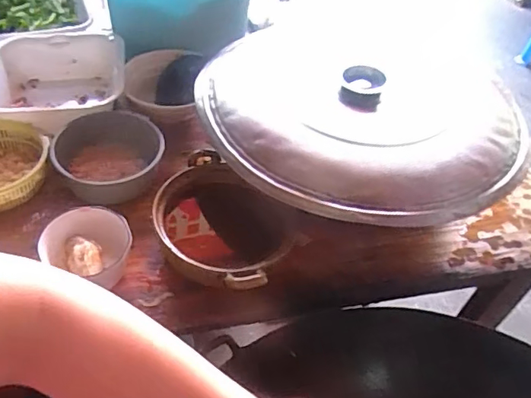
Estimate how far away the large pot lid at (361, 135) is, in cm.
67.7
